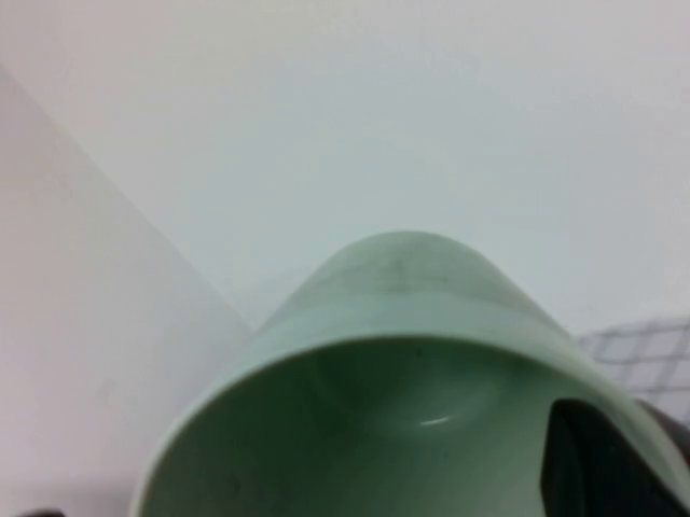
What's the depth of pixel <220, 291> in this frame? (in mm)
831 mm
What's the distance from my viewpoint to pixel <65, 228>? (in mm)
790 mm
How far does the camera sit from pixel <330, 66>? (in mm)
611 mm
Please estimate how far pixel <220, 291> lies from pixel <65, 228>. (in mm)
199 mm
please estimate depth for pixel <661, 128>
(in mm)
538 mm
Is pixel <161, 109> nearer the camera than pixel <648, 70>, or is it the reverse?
pixel <648, 70>
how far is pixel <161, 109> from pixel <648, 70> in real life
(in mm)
465 mm
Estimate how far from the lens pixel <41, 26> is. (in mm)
674 mm
